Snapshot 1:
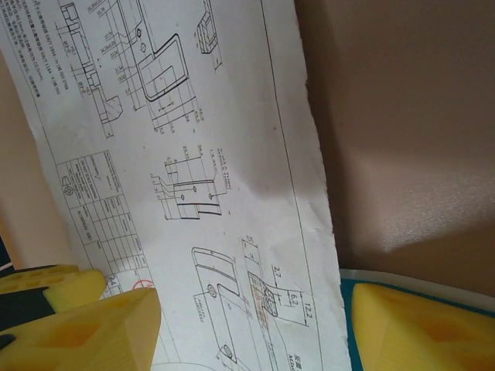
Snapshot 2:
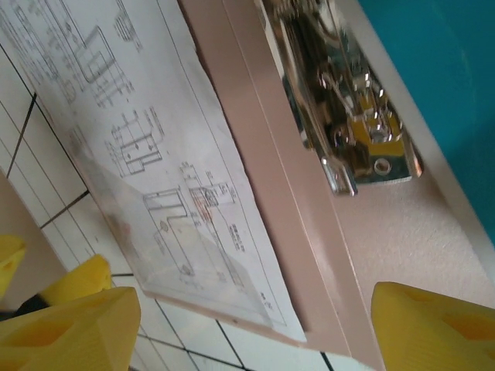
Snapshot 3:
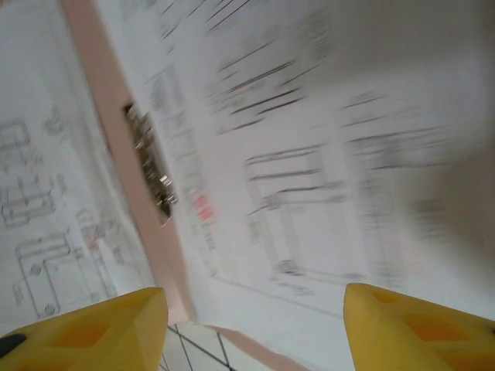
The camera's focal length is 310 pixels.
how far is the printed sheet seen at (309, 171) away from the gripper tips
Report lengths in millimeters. 62 millimetres
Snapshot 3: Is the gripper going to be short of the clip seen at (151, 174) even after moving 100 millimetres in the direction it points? Yes
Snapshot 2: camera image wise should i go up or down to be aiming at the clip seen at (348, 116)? Up
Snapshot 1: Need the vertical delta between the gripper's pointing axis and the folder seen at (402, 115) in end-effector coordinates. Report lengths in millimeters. Up 55 millimetres
